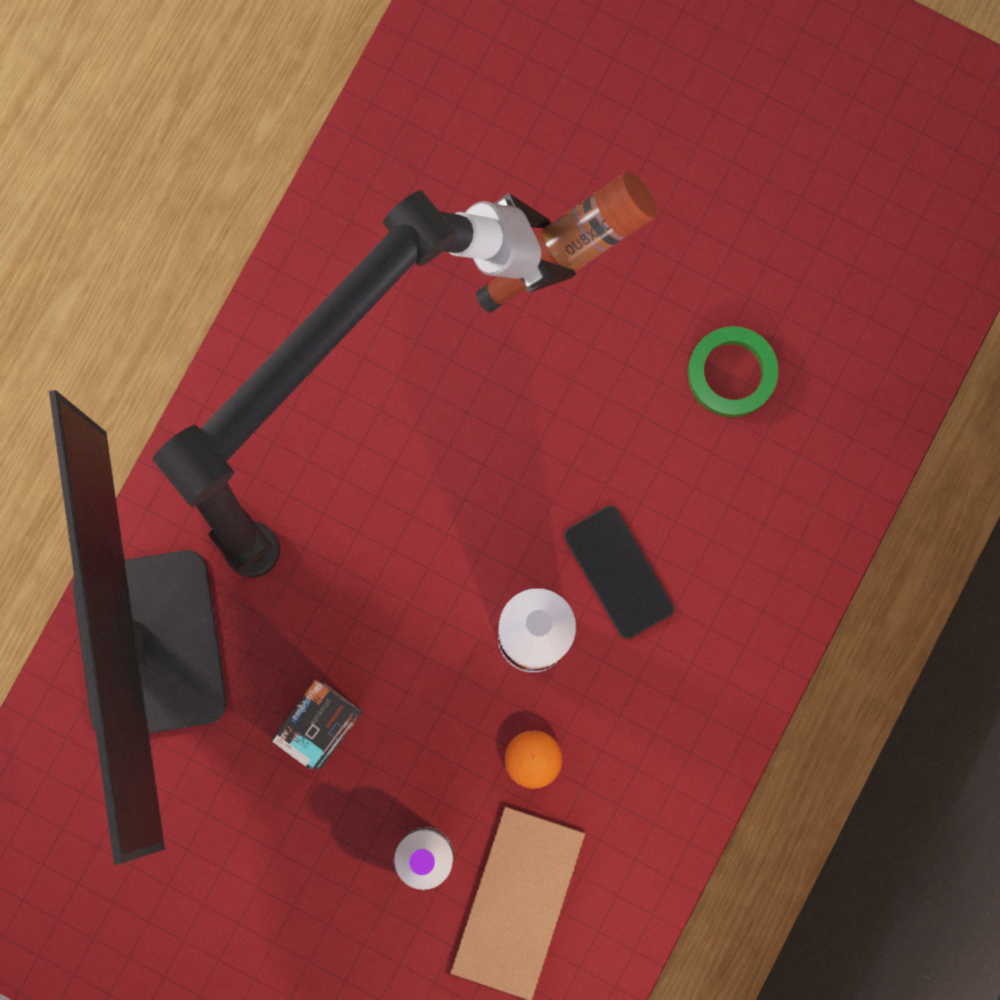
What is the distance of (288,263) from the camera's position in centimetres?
276.9

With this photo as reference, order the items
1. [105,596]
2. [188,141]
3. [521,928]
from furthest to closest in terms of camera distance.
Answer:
[188,141] > [521,928] > [105,596]

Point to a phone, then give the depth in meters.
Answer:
(618,572), 2.719 meters

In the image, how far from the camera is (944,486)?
3600 mm

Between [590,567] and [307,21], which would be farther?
[307,21]

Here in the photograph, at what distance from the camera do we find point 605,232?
2.382m

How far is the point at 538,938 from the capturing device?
265.5 cm

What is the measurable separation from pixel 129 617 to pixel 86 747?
9.38 inches

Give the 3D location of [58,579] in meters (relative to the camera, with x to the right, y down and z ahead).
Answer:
(-0.729, 0.131, 3.572)

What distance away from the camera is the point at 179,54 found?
3.675m

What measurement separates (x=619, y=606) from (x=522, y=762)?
236 millimetres

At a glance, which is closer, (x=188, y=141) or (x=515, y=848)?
(x=515, y=848)

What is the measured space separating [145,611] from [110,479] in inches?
8.41

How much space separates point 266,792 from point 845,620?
124.3cm

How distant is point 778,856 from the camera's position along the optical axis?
3529 millimetres

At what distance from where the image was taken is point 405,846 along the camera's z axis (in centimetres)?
255.2

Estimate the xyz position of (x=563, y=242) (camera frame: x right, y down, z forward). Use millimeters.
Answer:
(71, -286, 2400)

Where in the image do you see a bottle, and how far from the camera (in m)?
(583,233), 2.388 m

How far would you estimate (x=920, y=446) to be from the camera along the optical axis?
2.748m
